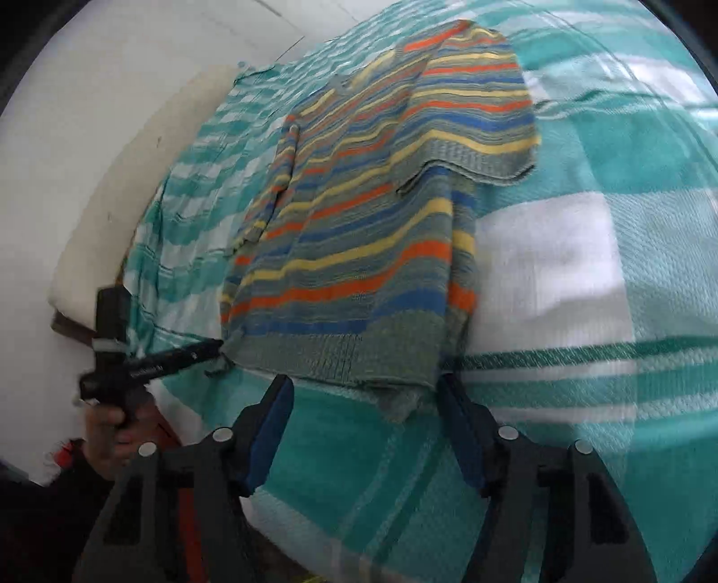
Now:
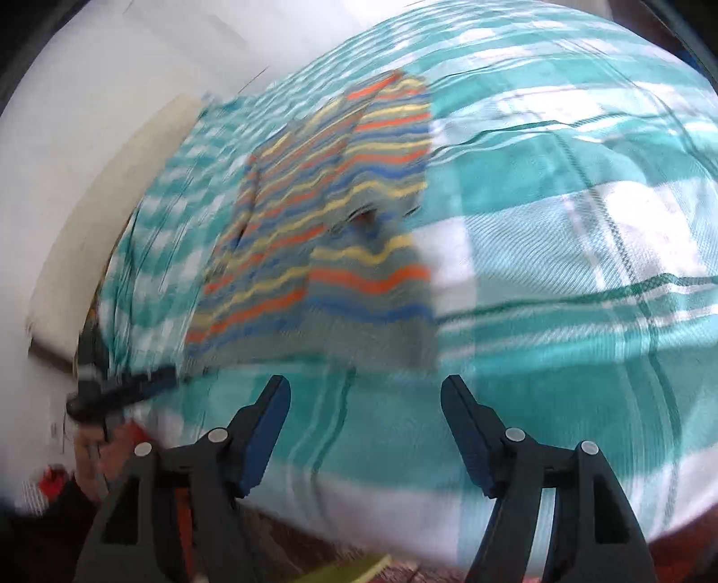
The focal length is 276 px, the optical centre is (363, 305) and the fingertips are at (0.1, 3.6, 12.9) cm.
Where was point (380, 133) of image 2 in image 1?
[456, 79]
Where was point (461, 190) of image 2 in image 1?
[589, 156]
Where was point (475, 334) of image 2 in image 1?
[636, 386]
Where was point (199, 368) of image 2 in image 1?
[220, 362]
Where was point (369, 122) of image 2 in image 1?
[438, 67]
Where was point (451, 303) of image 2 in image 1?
[600, 328]
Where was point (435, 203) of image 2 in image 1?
[557, 168]
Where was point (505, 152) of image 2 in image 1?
[630, 119]
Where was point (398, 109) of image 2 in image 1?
[475, 56]
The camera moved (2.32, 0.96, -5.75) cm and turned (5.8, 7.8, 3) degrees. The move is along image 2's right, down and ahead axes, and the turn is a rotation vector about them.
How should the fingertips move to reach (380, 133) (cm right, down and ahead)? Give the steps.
In image 1: (456, 79)
Lens distortion: too large to triangulate
Estimated depth ≈ 22.7 cm
Right of the camera ≈ 1.6 cm
Down from the camera ≈ -16.5 cm
From the fingertips = (right, down, depth) - fingertips = (1.6, -16.5, 22.7) - (0.1, 3.6, 12.9) = (1.5, -20.1, 9.8) cm
Between the fingers? no
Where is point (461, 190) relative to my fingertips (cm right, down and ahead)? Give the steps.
In image 1: (589, 156)
Lens distortion: too large to triangulate
Estimated depth ≈ 15.2 cm
Right of the camera ≈ 6.1 cm
Down from the camera ≈ -7.1 cm
From the fingertips = (right, down, depth) - fingertips = (6.1, -7.1, 15.2) - (0.1, 3.6, 12.9) = (6.0, -10.7, 2.3) cm
Between the fingers? no
